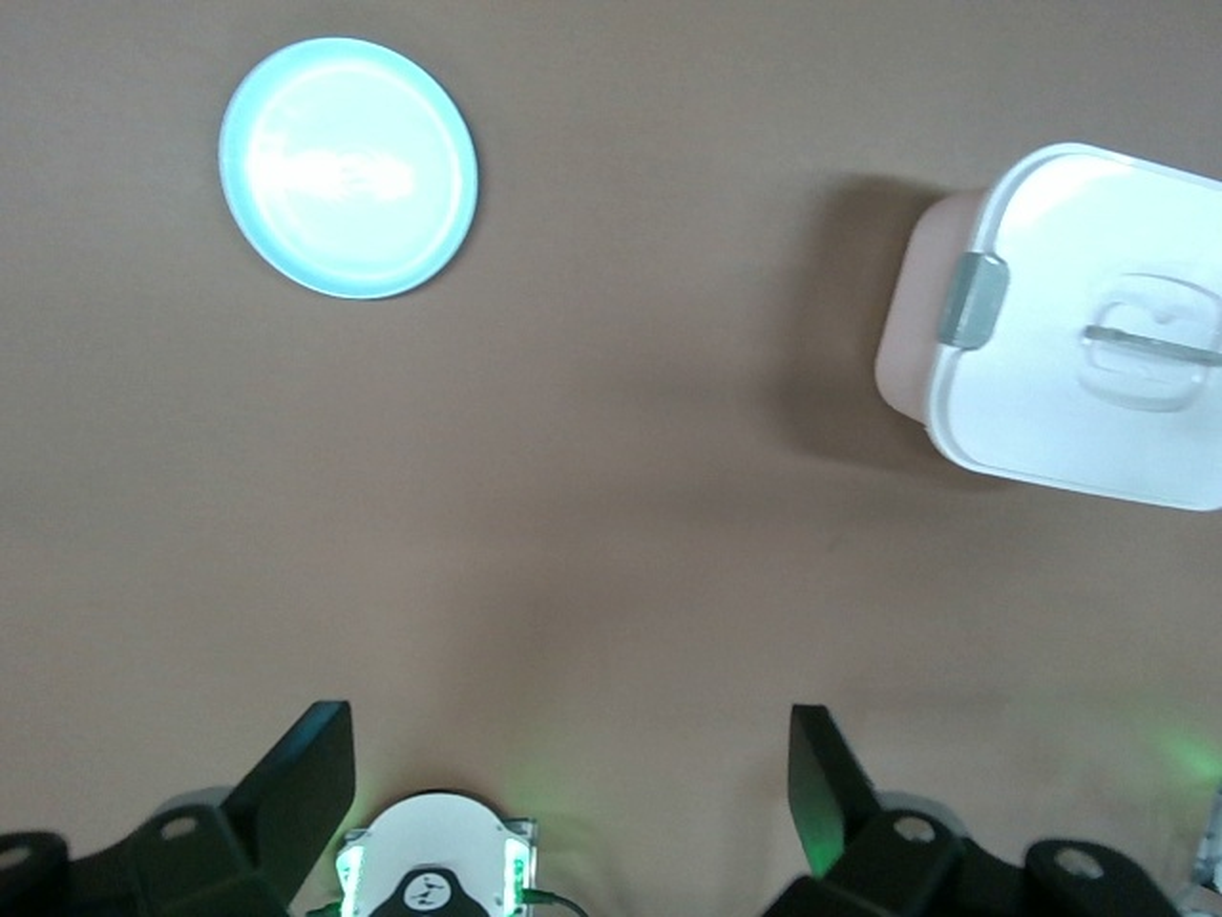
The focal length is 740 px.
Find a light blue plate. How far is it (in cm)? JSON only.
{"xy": [350, 176], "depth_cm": 56.4}
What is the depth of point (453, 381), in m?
0.63
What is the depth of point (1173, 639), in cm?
83.9
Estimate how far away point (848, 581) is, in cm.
74.4
